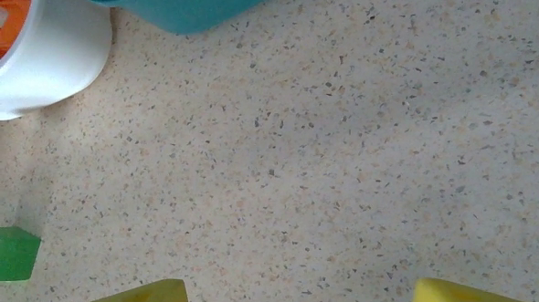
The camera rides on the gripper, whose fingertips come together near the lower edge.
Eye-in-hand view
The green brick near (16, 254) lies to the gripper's left.
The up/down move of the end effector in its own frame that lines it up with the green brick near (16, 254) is 99 mm down.
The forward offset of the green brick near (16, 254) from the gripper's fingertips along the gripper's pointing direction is 131 mm.
